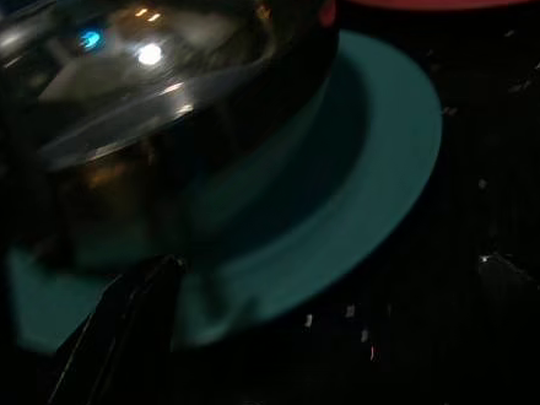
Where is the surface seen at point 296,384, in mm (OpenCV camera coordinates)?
(8, 59, 159)

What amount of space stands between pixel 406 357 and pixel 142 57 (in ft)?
0.603

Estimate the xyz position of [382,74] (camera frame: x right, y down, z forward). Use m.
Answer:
(0.057, -0.066, 0.253)

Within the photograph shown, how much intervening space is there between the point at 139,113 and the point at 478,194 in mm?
155

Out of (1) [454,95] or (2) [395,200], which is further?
(1) [454,95]

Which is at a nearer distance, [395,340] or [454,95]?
[395,340]

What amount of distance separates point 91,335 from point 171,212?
8.7 centimetres

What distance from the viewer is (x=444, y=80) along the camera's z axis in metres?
0.262

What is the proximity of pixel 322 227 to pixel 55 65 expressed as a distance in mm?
153

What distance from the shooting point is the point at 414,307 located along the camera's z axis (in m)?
0.168

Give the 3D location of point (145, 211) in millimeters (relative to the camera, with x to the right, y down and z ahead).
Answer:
(-38, 3, 155)

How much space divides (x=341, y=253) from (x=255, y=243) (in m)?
0.035

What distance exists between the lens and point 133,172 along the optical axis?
143 mm

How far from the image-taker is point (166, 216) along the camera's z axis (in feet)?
0.531

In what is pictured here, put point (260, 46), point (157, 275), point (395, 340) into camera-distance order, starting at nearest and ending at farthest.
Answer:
point (157, 275), point (395, 340), point (260, 46)

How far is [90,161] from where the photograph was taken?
0.137 m

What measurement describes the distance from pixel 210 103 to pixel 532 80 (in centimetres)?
18.3

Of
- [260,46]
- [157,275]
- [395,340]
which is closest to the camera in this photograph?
[157,275]

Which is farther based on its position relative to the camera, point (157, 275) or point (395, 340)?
point (395, 340)

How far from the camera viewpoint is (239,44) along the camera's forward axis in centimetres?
23.5

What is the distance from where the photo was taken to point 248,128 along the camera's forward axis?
6.10 inches

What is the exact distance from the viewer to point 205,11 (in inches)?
9.54

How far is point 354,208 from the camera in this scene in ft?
0.633
